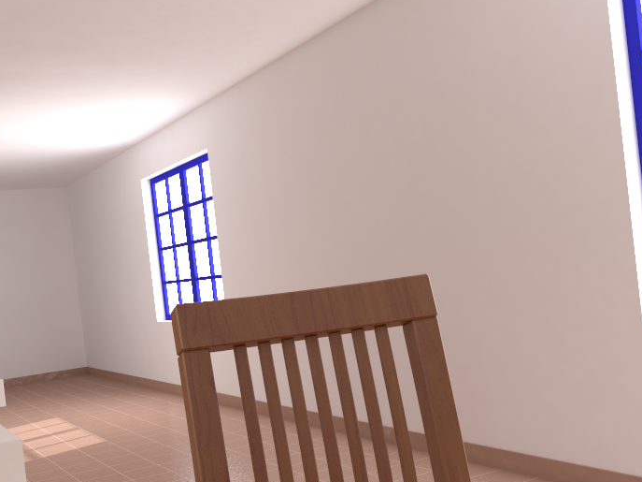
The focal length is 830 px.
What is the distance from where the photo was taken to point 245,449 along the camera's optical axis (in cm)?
508

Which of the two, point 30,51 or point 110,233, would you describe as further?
point 110,233

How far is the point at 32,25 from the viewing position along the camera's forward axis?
4.29 meters

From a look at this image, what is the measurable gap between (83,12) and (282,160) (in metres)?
1.89

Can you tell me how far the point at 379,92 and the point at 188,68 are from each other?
1543 mm

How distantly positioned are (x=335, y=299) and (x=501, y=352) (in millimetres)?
3144

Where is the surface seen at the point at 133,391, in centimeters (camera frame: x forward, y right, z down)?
(845, -195, 156)

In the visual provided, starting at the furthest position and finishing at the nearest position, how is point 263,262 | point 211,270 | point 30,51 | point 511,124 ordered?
1. point 211,270
2. point 263,262
3. point 30,51
4. point 511,124

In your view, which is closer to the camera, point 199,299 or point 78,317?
point 199,299

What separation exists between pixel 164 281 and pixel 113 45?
372cm

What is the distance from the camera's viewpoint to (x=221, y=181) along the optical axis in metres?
6.60

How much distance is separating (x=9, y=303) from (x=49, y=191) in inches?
61.2

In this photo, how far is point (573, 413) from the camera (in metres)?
3.67

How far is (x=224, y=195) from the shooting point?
6.57 metres

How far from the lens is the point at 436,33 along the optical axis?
167 inches

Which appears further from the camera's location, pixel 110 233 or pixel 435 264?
pixel 110 233

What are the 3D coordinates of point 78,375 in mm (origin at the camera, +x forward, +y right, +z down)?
(10657, -3197, 1770)

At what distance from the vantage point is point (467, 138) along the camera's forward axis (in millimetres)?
4113

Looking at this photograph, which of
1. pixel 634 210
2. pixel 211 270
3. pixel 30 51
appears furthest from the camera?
pixel 211 270

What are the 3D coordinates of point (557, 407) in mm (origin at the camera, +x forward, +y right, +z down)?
(3746, 1050, 743)

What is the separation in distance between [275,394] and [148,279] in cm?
755

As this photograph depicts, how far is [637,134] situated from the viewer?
3.40m

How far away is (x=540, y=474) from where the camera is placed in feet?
12.6
